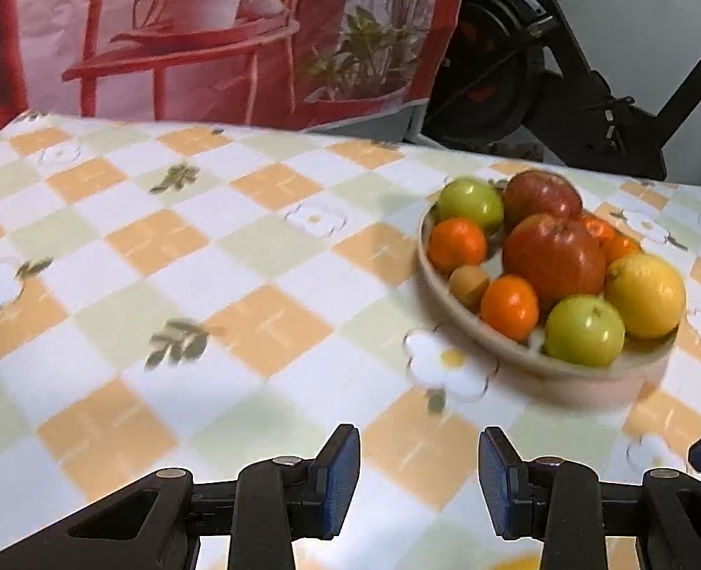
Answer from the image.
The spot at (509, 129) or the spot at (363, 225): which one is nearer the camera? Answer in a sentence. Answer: Between the spot at (509, 129) and the spot at (363, 225), the lens is nearest to the spot at (363, 225).
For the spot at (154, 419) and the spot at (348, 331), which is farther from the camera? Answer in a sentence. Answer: Of the spot at (154, 419) and the spot at (348, 331), the more remote from the camera is the spot at (348, 331).
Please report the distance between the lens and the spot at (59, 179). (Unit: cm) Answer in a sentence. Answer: From the look of it, the spot at (59, 179) is 38.0 cm from the camera.
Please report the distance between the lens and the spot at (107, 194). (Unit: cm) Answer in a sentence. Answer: The depth of the spot at (107, 194) is 37.3 cm.
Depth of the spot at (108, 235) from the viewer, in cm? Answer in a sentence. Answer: The spot at (108, 235) is at a depth of 33.7 cm.
